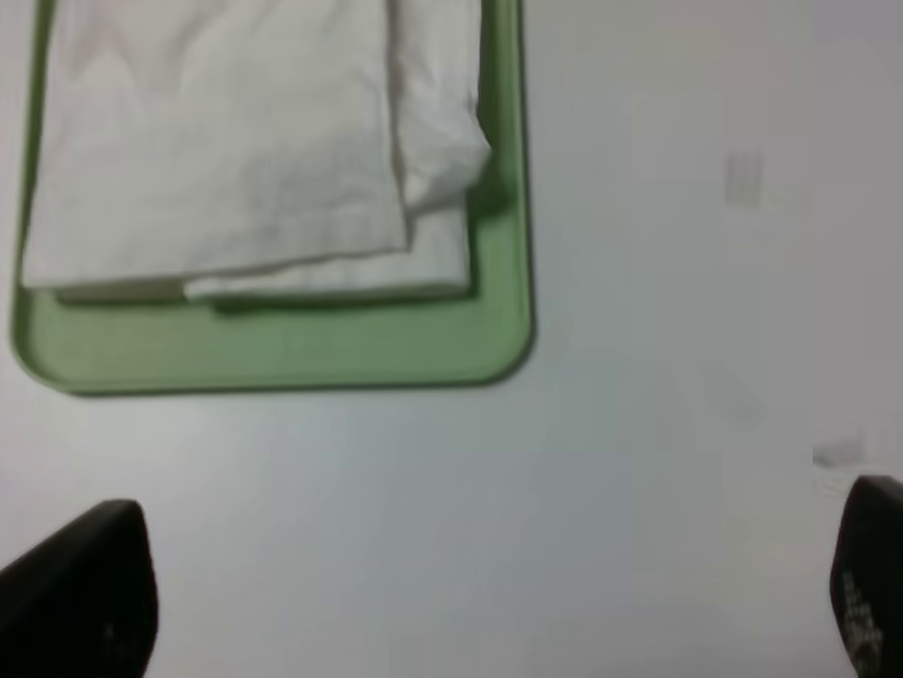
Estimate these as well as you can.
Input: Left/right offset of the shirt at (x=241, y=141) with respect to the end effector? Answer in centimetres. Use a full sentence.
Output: To be in line with the shirt at (x=241, y=141), the fingertips should slide 11.2 cm to the left.
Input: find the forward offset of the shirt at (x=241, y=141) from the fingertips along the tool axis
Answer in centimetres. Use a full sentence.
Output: Moving straight along its axis, the tool tip reaches the level of the shirt at (x=241, y=141) after 34.2 cm.
